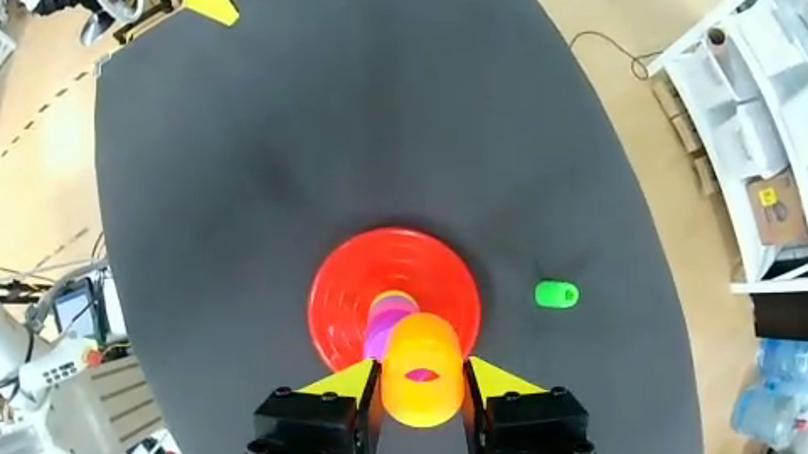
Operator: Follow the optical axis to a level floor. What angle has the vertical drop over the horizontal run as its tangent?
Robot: 82 degrees
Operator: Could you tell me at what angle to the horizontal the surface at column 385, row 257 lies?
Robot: 5 degrees
